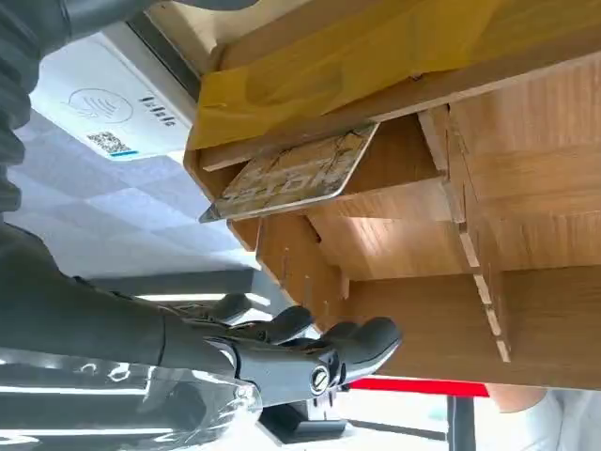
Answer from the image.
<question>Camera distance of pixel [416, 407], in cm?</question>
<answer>The depth is 317.4 cm.</answer>
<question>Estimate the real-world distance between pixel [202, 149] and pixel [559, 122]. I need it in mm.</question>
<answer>About 138 mm apart.</answer>
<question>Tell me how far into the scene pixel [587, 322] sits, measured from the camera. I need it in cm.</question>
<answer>It's about 20.2 cm away.</answer>
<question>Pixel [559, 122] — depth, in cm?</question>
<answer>It's about 14.1 cm away.</answer>
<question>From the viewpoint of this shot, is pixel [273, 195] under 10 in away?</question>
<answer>Yes.</answer>
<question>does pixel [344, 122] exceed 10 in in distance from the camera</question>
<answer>No.</answer>
